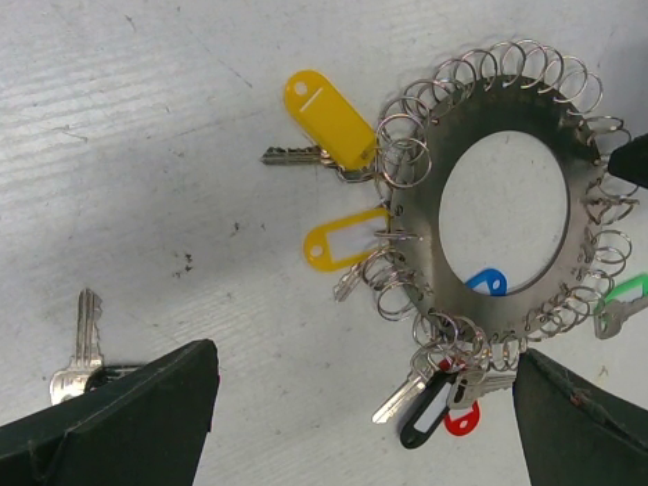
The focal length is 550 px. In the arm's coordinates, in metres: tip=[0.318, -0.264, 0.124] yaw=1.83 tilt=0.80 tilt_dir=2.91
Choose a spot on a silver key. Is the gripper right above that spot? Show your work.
Silver key: pixel (69, 381)
Spot straight below the gripper: (270, 288)
Gap right in the picture ≈ -0.084 m
Gap up in the picture ≈ -0.032 m
Picture right, in the arm's axes = (cos(yaw), sin(yaw)) = (cos(1.83), sin(1.83)) = (-0.256, 0.967)
Picture up, in the arm's axes = (-sin(yaw), cos(yaw)) = (-0.967, -0.256)
Move = gap right * picture right + gap up * picture up = -0.084 * (-0.256, 0.967) + (-0.032) * (-0.967, -0.256) = (0.052, -0.073) m
Target = tip + move = (0.318, -0.264) + (0.052, -0.073) = (0.370, -0.337) m
Distance to move = sqrt(0.052^2 + (-0.073)^2) = 0.090 m
Lined up (within 0.02 m)? 0.090 >= 0.02, so no
